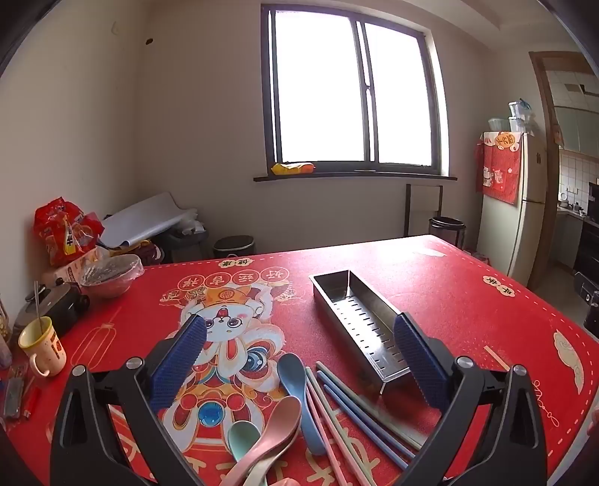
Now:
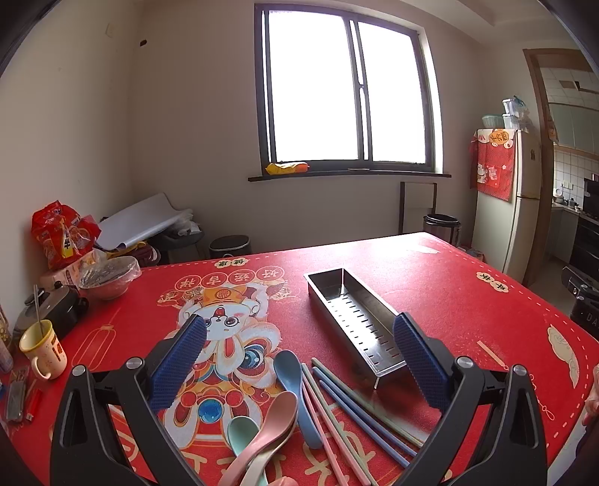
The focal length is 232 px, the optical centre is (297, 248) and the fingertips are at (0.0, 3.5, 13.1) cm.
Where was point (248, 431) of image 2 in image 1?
[250, 436]
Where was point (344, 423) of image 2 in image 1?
[348, 429]
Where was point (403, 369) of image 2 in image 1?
[409, 375]
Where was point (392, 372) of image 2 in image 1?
[399, 377]
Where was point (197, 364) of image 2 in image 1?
[198, 365]
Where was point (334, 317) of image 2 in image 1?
[340, 320]
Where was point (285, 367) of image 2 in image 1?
[289, 370]
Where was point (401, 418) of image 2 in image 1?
[407, 425]
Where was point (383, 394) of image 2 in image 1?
[388, 400]
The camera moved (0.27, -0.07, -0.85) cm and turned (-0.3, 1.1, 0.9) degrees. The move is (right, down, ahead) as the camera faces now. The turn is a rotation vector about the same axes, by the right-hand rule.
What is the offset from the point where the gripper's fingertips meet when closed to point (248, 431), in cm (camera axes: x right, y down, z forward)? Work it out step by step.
In image 1: (250, 436)
Lens distortion: too large to triangulate
Depth by eye ≈ 18.6 cm
Right of the camera ≈ -5.2 cm
Down from the camera ≈ 19.6 cm
Offset = (right, down, depth) - fingertips = (-5.2, 19.6, 18.6) - (0.0, 3.5, 13.1) = (-5.2, 16.1, 5.5) cm
Between the fingers? no
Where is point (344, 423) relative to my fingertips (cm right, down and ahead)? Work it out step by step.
In image 1: (348, 429)
Lens distortion: too large to triangulate
Depth by eye ≈ 20.4 cm
Right of the camera ≈ 5.3 cm
Down from the camera ≈ 19.9 cm
Offset = (right, down, depth) - fingertips = (5.3, 19.9, 20.4) - (0.0, 3.5, 13.1) = (5.3, 16.4, 7.3) cm
Between the fingers? no
